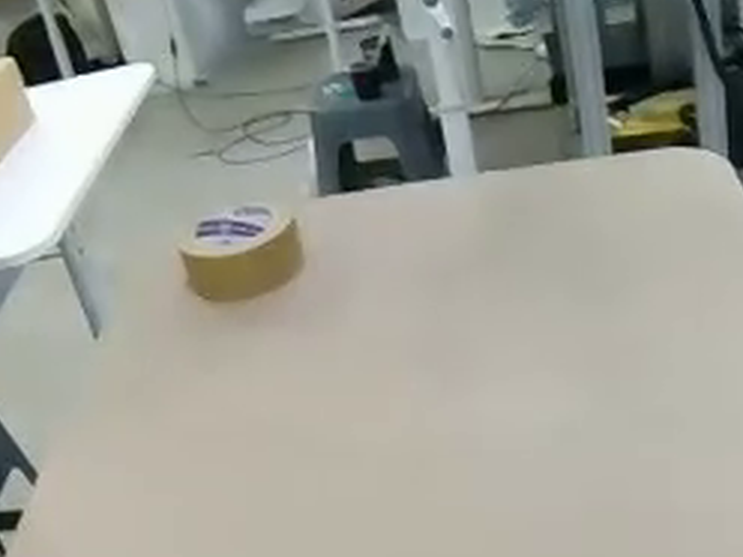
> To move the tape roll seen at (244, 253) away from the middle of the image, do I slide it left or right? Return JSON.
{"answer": "left"}
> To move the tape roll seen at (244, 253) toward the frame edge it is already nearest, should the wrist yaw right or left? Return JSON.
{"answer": "right"}
